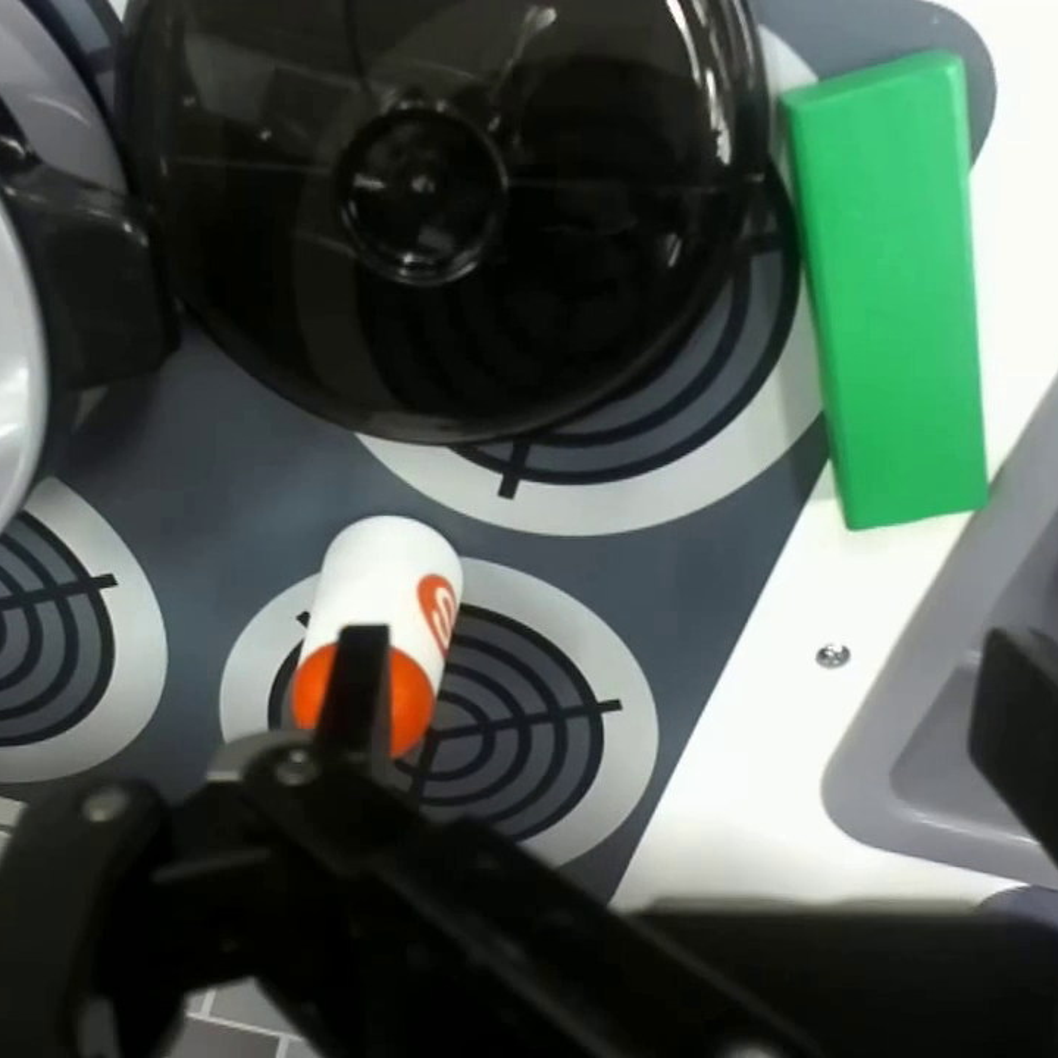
**Before the grasp: does the green block seen at 892,309 fit within a 6 cm grip aperture? Write 1 for yes and 0 for no.**
1

**How far off is the black lid seen at 445,340 from whoever took this picture?**
22.0 cm

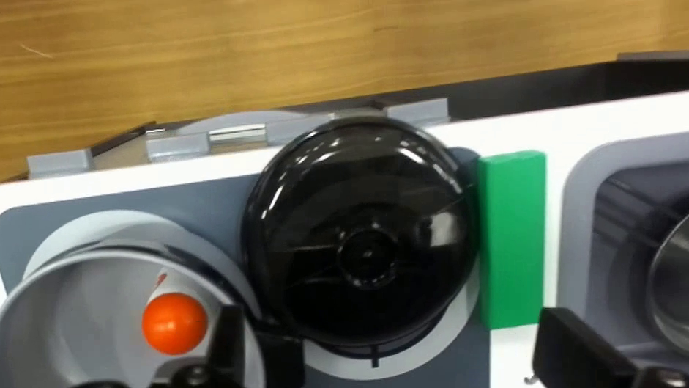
**How far off is the green block seen at 512,239 from whoever took this picture?**
26.8 cm

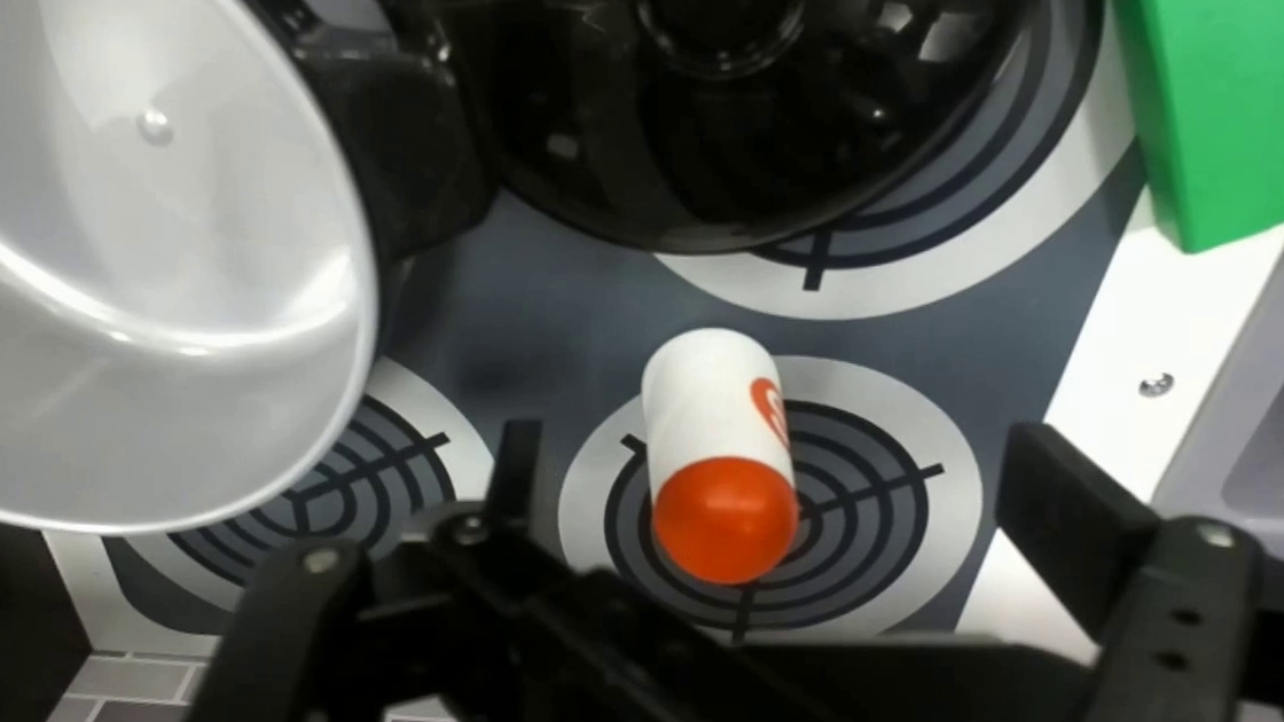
**How far off is the pot seen at 118,254 from whoever took this picture?**
19.8 cm

